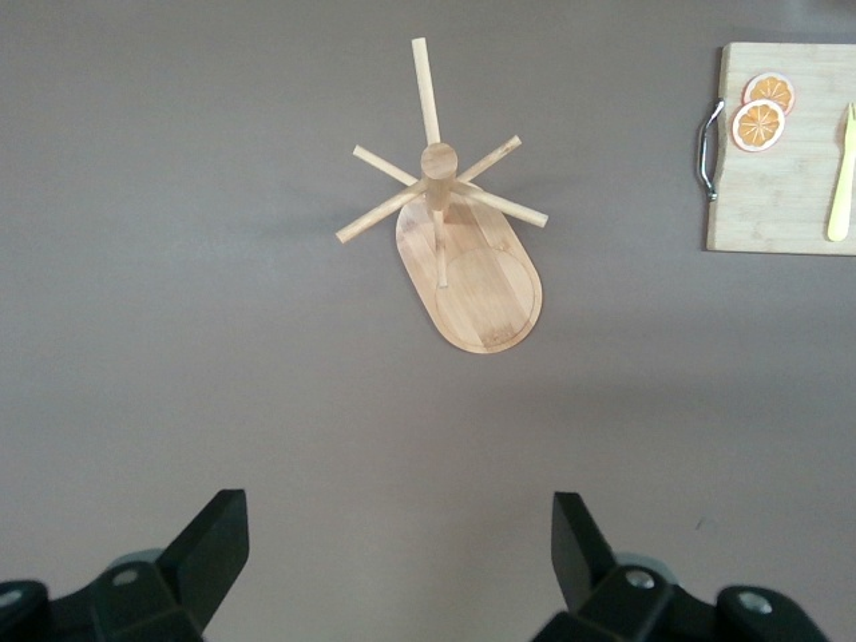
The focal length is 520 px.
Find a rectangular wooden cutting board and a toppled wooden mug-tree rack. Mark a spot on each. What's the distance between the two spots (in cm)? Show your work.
Rectangular wooden cutting board: at (771, 207), depth ≈ 61.1 cm
Toppled wooden mug-tree rack: at (471, 270), depth ≈ 62.4 cm
Gap across the image ≈ 36.3 cm
Depth gap = 62.4 − 61.1 = 1.3 cm
Distance = √(gap across the image² + depth gap²) = √(36.3² + 1.3²) = 36.3 cm
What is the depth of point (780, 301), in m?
0.638
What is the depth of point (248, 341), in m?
0.642
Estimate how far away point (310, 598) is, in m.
0.677
